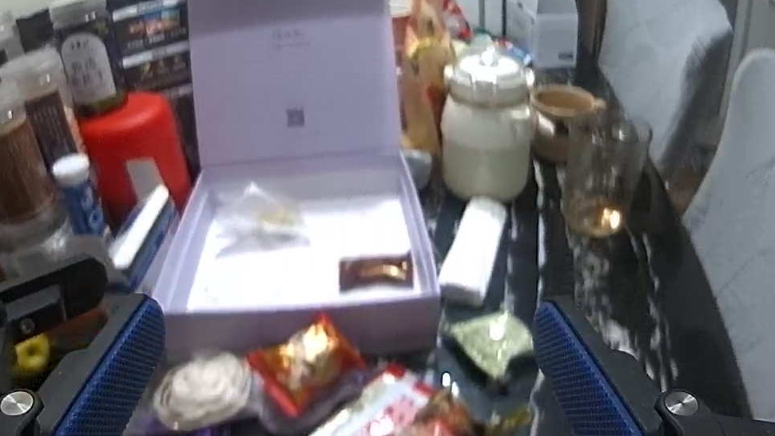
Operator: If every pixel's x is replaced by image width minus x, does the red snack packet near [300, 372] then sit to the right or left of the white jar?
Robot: Right.
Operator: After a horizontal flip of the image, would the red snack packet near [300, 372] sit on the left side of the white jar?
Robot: No.
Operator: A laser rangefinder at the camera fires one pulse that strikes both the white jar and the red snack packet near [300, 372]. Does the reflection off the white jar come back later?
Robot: Yes.
